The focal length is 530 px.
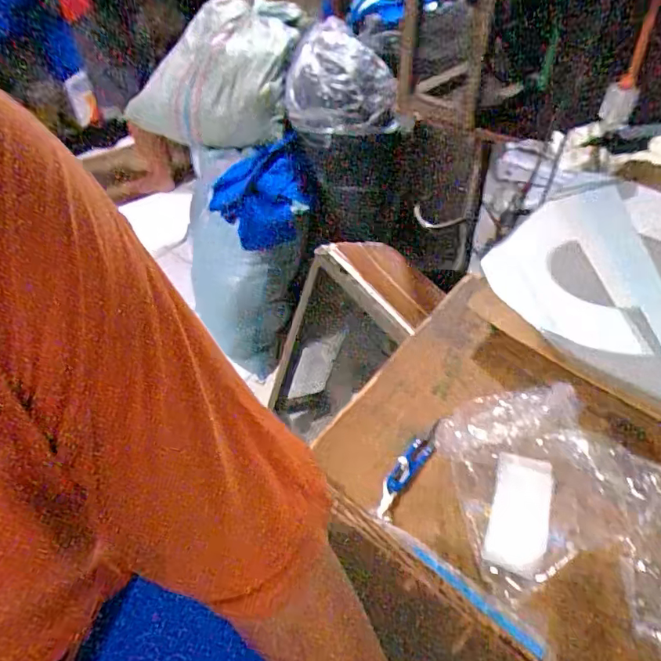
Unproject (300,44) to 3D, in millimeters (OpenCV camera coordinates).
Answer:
(-97, -922, 1718)

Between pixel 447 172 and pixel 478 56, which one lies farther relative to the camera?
pixel 447 172

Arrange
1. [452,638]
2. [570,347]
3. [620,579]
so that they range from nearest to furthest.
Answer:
[452,638] → [620,579] → [570,347]

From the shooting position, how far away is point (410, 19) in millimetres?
1634

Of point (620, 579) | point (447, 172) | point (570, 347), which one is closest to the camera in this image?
point (620, 579)

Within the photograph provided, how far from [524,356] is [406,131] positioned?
1018 millimetres

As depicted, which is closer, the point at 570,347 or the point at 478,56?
the point at 570,347

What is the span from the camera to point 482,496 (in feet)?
2.08

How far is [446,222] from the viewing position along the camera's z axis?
5.753 feet

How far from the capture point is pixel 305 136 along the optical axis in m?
1.65

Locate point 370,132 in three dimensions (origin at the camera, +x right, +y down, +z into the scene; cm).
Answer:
(11.9, -58.2, 157.1)

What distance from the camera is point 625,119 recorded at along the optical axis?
106.0 cm

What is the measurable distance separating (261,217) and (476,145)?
646 mm

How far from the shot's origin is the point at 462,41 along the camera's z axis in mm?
1523

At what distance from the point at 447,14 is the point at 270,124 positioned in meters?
0.65

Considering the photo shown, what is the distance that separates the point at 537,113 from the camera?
4.813ft

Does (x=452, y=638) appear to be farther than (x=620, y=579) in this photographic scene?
No

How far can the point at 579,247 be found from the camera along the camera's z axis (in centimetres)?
83.8

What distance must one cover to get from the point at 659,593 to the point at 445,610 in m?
0.22

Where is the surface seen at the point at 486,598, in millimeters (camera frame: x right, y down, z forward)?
(166, 285, 566)

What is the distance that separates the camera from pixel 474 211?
1676 mm

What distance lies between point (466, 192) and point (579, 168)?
602 mm

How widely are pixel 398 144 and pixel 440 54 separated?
0.987 ft
